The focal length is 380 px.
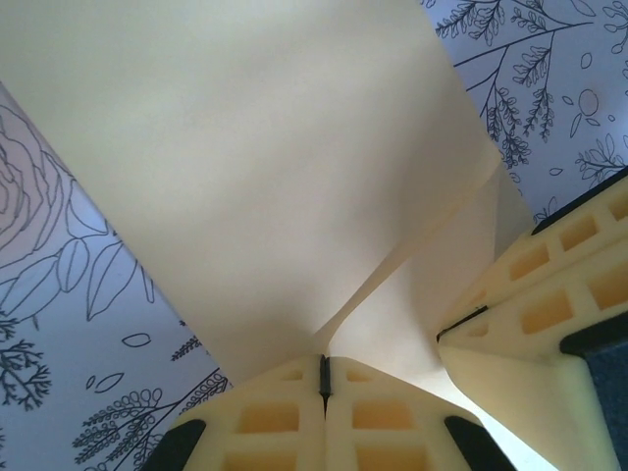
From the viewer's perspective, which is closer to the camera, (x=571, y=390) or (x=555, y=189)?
(x=571, y=390)

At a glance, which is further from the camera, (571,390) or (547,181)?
(547,181)

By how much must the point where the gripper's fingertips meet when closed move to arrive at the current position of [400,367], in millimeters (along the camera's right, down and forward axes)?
(21, 2, 11)

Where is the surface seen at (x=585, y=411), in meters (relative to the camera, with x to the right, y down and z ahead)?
(0.043, 0.028, 0.061)

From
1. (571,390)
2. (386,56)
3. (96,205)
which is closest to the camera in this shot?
(571,390)

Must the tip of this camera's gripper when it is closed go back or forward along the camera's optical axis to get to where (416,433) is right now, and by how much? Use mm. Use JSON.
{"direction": "back", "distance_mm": 35}

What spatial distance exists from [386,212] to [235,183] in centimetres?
4.0

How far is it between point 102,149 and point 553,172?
0.129m

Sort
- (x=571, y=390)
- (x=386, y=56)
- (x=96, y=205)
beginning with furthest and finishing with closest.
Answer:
1. (x=386, y=56)
2. (x=96, y=205)
3. (x=571, y=390)

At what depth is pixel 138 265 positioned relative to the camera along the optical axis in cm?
8.3

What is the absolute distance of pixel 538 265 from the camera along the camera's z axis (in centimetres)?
9.1

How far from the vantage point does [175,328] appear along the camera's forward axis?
86 millimetres

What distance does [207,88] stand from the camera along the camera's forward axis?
0.287ft

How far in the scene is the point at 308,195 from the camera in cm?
9.6

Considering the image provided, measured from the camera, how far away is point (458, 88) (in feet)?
0.361

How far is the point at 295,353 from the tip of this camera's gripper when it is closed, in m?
0.009

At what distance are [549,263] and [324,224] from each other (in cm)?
5.1

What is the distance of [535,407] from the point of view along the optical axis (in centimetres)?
7.0

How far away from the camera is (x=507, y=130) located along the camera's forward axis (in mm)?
116

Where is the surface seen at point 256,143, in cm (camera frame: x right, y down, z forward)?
(-1.5, -2.2, 9.1)

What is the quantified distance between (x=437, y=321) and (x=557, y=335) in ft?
0.148

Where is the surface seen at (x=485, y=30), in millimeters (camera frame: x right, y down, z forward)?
(50, -61, 113)

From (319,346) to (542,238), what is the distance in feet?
0.199

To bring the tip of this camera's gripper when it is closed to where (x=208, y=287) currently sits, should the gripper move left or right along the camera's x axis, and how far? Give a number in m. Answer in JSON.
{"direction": "left", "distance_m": 0.027}

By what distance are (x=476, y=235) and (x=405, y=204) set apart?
25 millimetres

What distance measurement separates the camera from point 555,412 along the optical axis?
0.065 meters
